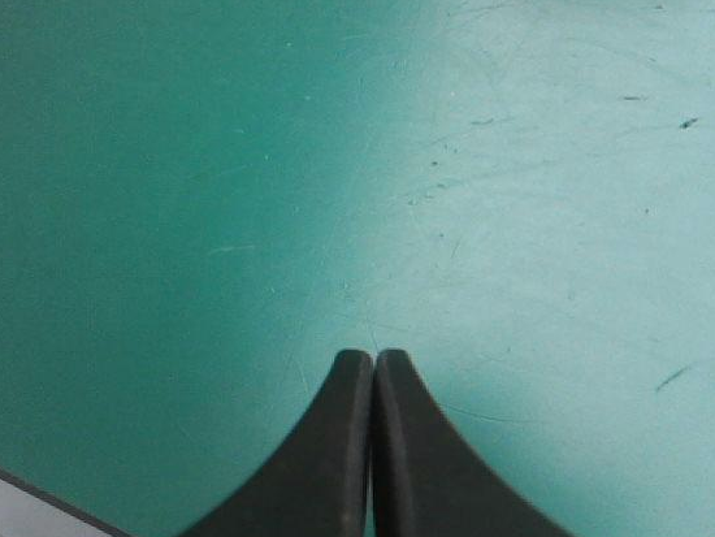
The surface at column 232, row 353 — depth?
20.9 centimeters.
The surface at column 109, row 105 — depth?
23.4 centimeters.
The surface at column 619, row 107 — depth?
20.3 centimeters.
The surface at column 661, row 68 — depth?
20.3 centimeters.
